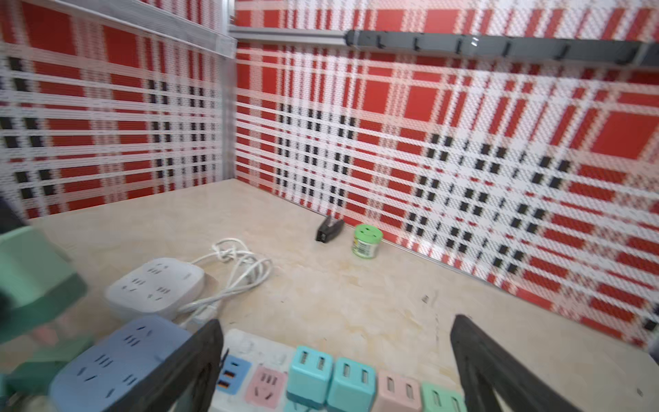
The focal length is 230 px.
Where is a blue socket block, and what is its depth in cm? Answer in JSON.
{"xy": [310, 372], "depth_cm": 21.6}
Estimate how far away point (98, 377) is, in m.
0.223
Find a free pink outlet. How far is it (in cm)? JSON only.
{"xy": [266, 387], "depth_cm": 24.0}
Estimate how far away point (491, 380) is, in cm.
7.2
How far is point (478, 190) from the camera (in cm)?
55.2
